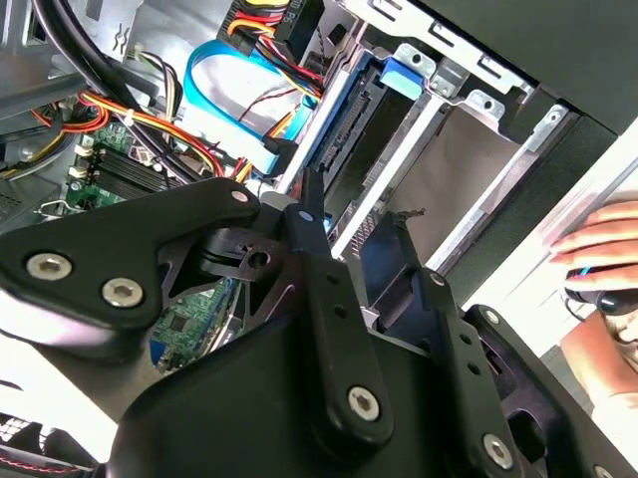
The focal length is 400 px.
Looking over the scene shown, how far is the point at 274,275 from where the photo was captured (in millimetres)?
112

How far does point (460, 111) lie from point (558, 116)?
0.131 metres

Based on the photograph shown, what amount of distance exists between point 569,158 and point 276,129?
0.165 metres

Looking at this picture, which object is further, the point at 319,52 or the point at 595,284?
the point at 595,284

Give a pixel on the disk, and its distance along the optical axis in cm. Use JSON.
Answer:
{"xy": [349, 119], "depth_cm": 17.3}

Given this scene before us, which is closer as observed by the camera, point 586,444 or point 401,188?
point 586,444

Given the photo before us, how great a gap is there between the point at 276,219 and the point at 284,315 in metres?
0.037

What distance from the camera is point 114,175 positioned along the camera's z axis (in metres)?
0.323

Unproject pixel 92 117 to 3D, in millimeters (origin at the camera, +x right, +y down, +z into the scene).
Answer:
(-168, -89, 291)

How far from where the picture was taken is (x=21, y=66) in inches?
8.19

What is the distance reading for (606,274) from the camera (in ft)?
1.104

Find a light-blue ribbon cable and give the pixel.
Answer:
[196,94]

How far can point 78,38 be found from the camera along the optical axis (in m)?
0.188

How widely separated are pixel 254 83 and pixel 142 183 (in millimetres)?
124

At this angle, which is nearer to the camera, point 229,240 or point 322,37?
point 229,240

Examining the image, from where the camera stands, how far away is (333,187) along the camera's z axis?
186 mm

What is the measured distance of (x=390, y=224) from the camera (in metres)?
0.150

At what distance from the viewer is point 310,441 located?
6.1cm

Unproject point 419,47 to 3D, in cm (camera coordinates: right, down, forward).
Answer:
(3.9, -7.4, 15.2)
